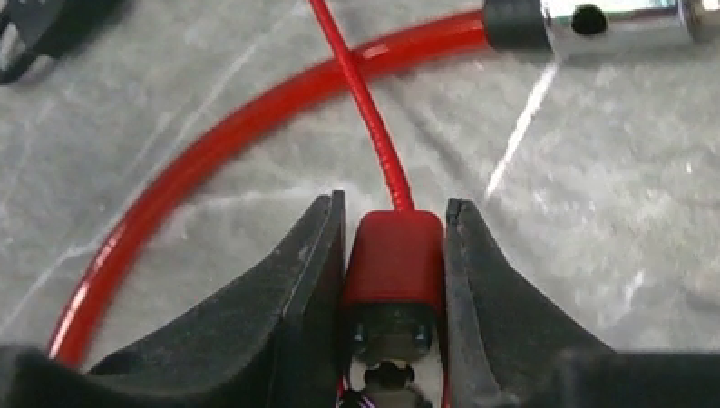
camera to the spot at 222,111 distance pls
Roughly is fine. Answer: about 32 centimeters
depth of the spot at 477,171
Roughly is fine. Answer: about 25 centimeters
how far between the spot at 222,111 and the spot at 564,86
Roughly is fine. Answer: about 14 centimeters
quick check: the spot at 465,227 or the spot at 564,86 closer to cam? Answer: the spot at 465,227
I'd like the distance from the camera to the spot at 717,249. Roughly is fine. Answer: about 20 centimeters
